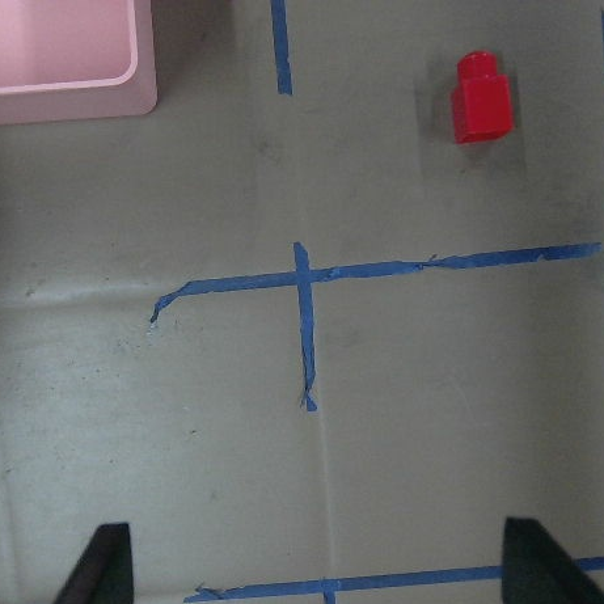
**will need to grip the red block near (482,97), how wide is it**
3.9cm

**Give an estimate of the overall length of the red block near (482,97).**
6.0cm

